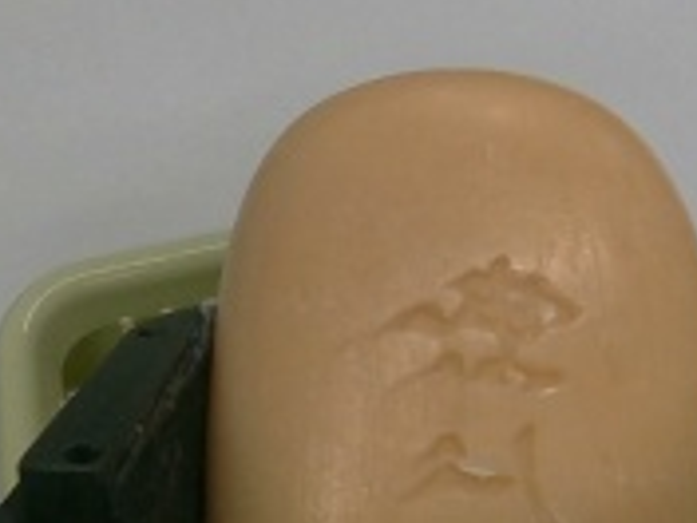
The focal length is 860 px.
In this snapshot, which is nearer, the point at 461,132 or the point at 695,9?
the point at 461,132

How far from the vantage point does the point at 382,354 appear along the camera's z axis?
0.262ft

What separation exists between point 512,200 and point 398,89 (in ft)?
0.066

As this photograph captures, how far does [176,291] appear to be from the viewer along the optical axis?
180 millimetres

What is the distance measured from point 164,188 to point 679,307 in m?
0.166

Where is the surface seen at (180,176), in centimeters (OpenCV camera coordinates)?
(-4.4, -2.2, 23.0)

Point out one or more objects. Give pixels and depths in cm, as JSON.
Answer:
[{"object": "pale green soap dish", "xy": [81, 334], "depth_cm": 17.8}]

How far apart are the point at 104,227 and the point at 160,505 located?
0.156 metres

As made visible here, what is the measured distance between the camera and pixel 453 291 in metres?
0.082

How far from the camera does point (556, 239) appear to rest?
0.277ft

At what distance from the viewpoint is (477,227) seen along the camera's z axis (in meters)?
0.085

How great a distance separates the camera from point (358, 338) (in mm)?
81

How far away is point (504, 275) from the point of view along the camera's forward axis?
8.2 cm

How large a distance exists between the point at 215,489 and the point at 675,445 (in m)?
0.044

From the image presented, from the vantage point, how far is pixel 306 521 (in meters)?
0.075

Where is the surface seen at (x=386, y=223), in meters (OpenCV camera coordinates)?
(0.004, -0.004, 0.086)

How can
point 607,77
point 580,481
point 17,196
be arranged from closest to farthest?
point 580,481 < point 17,196 < point 607,77

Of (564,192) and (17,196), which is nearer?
(564,192)
